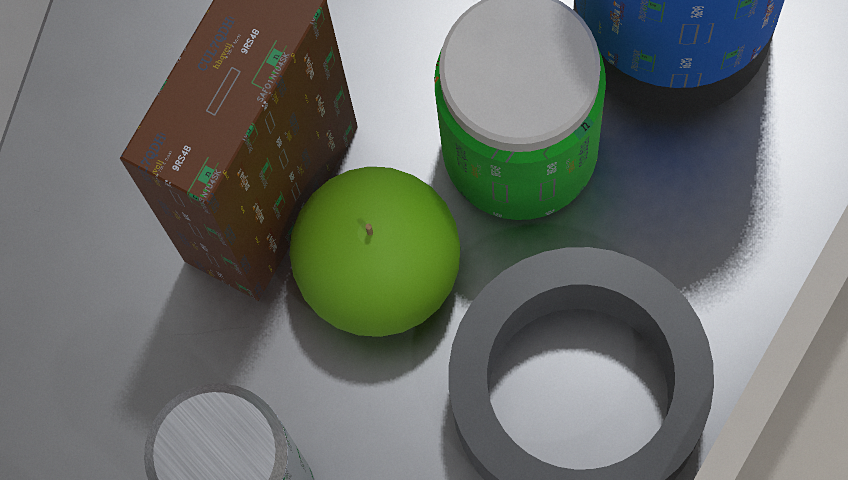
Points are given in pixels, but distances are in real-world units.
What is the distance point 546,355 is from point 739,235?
0.323ft

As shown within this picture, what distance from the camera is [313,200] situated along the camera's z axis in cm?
95.4

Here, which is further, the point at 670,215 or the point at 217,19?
the point at 670,215

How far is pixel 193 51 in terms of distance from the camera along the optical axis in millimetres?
849

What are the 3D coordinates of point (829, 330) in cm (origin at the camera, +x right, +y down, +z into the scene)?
(17.2, 3.8, 98.1)

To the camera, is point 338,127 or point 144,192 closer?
point 144,192

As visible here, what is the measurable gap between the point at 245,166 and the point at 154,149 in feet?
0.124

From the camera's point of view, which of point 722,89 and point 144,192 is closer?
point 144,192

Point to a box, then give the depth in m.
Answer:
[244,135], 0.840 m

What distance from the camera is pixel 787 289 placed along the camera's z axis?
98.9 cm

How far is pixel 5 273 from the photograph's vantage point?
3.298 ft

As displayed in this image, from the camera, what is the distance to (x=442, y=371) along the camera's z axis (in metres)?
0.987

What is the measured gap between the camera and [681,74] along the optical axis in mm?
953

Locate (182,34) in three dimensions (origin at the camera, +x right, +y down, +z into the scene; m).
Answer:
(-0.107, -0.091, 1.028)

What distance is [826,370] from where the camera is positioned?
0.977 meters

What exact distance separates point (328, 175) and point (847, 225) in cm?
22.8

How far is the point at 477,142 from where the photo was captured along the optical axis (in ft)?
2.975

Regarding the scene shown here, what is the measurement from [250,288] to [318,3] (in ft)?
0.547
